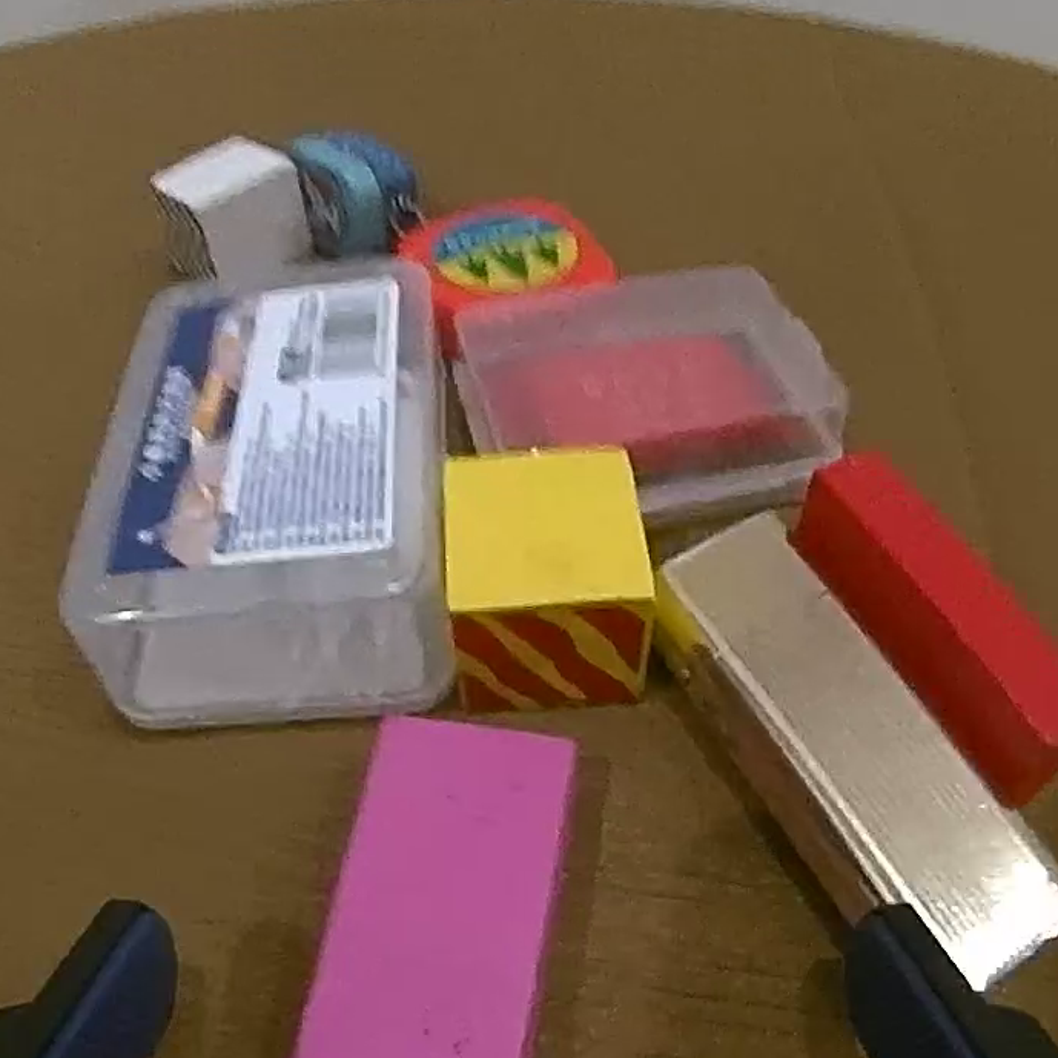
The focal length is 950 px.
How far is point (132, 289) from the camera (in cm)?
21.3
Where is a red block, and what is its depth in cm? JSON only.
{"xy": [963, 642], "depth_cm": 12.5}
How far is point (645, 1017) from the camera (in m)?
0.119
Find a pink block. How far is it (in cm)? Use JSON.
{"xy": [426, 989], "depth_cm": 11.1}
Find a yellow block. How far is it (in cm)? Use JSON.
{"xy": [544, 532], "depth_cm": 13.6}
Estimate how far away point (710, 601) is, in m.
0.141
